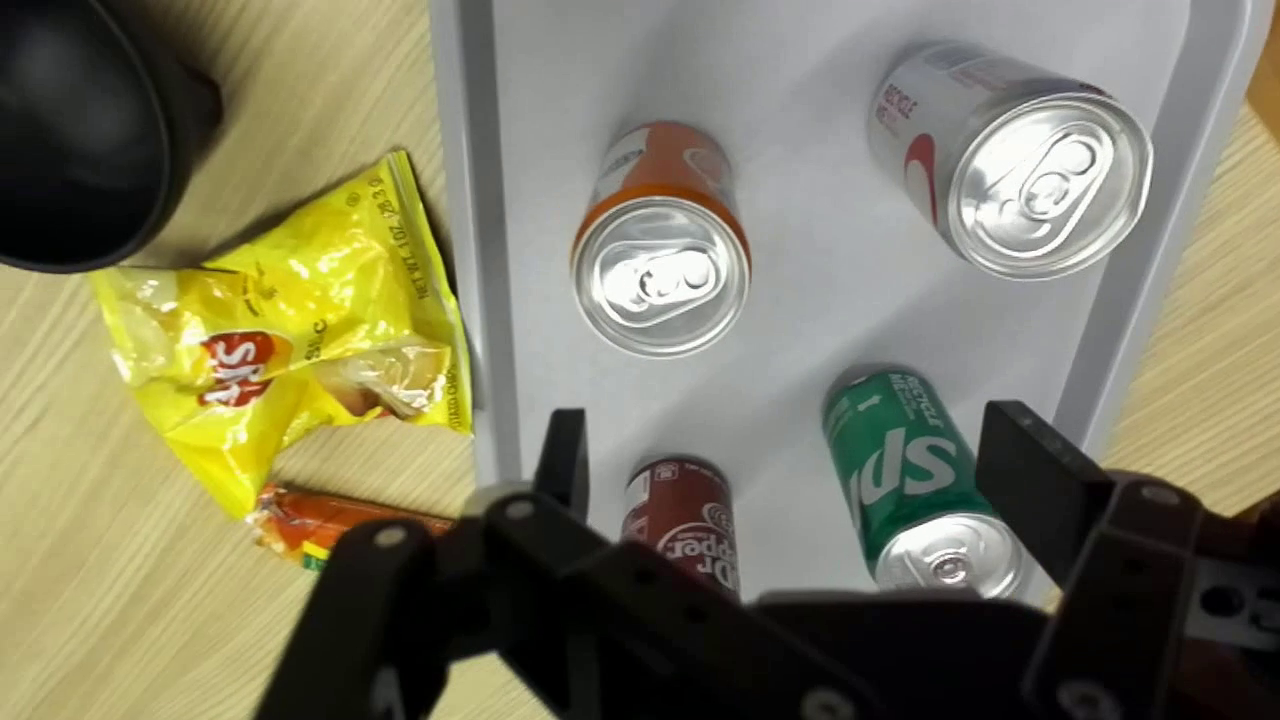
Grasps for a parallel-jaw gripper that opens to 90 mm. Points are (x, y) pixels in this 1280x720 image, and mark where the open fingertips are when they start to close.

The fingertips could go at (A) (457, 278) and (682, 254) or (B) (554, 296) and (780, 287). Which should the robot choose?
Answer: B

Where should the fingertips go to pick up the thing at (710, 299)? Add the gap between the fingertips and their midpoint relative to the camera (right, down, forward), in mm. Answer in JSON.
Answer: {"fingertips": [[548, 233], [774, 253]], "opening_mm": 77, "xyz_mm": [5, -37, 248]}

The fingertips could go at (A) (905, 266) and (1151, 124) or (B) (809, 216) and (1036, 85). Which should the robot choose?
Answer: A

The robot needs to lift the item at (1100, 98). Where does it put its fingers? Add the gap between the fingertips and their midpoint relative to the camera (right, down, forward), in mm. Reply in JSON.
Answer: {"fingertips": [[925, 264], [1095, 48]], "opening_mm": 78, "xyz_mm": [114, -60, 234]}

